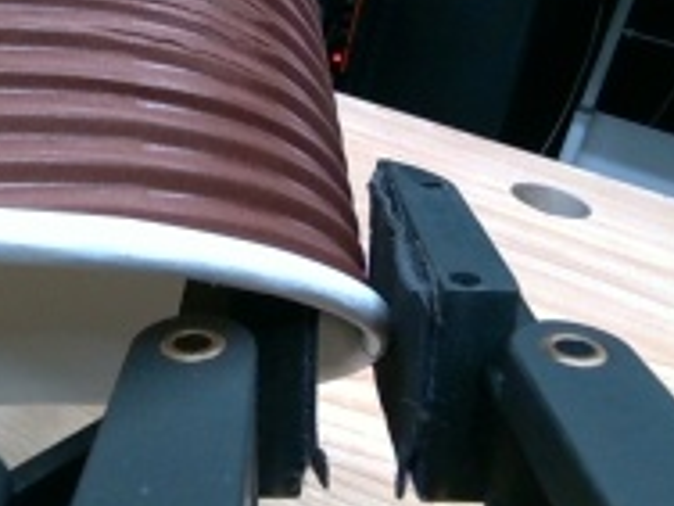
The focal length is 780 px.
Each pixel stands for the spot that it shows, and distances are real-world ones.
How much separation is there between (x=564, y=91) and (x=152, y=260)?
204.6 centimetres

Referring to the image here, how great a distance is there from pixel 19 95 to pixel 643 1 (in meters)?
1.946

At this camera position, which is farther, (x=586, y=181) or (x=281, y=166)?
(x=586, y=181)

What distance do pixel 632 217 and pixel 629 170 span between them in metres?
1.461

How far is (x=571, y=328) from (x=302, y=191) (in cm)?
3.0

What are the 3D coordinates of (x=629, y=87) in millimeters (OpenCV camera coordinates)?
(682, -390, 1865)

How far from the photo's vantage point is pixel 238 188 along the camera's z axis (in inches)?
2.97

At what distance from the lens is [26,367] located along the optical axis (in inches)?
6.20

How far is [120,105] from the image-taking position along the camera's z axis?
0.231 feet

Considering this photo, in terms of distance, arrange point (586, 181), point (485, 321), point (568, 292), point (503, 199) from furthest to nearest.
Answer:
point (586, 181)
point (503, 199)
point (568, 292)
point (485, 321)

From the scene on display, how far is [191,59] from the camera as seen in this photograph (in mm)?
77

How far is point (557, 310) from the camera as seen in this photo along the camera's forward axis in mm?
367

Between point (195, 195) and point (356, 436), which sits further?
point (356, 436)

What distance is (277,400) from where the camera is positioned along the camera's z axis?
0.268ft

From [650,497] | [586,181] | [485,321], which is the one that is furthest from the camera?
[586,181]

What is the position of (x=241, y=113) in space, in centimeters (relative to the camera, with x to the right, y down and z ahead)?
(-1.0, -1.4, 7.9)

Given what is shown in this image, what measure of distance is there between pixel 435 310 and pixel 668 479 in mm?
27

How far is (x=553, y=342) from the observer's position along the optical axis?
0.076m

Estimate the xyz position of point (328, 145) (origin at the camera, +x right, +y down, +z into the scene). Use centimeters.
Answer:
(-0.1, -1.3, 9.1)

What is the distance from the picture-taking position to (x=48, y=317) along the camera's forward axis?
160mm

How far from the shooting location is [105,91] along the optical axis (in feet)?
0.230

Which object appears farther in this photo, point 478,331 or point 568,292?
point 568,292
